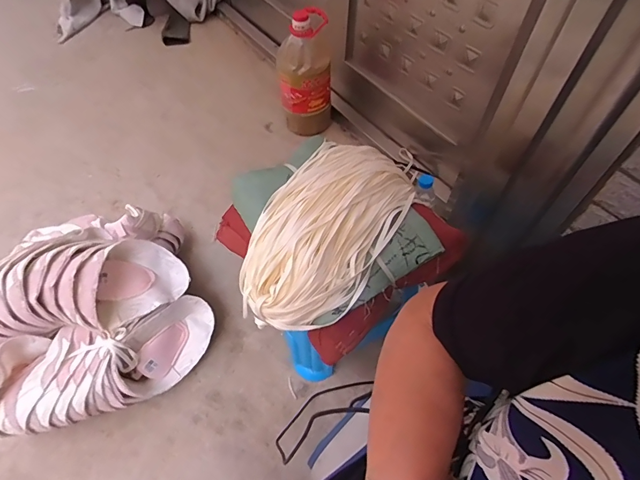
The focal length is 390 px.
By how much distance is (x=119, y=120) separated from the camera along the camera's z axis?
1.37m

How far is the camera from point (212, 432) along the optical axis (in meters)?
0.78

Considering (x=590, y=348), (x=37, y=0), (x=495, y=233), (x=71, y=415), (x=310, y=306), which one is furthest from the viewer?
(x=37, y=0)

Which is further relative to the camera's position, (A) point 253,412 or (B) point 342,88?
(B) point 342,88

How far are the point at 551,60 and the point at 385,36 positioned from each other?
512 millimetres

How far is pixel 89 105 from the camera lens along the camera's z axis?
142.1 cm

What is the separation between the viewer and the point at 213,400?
2.686 feet

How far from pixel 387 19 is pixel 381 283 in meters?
0.81

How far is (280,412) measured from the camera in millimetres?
816

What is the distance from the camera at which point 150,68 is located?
5.137 feet

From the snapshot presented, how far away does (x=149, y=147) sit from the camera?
1.27 meters

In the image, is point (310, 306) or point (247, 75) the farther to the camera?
point (247, 75)

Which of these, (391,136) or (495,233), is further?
(391,136)

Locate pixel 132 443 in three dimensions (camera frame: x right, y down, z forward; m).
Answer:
(-0.368, 0.400, 0.769)

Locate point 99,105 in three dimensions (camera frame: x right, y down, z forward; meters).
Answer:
(-0.805, -0.492, 1.429)

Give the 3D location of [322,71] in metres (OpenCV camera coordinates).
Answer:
(0.009, -0.496, 1.152)

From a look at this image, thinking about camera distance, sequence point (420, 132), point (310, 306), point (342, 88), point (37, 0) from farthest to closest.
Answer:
point (37, 0)
point (342, 88)
point (420, 132)
point (310, 306)

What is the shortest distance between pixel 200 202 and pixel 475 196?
776 millimetres

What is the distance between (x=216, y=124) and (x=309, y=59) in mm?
424

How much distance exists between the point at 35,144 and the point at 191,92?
1.780ft

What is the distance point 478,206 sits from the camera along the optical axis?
38.75 inches

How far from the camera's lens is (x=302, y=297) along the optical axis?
0.59 meters

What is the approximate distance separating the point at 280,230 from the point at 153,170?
0.76 meters
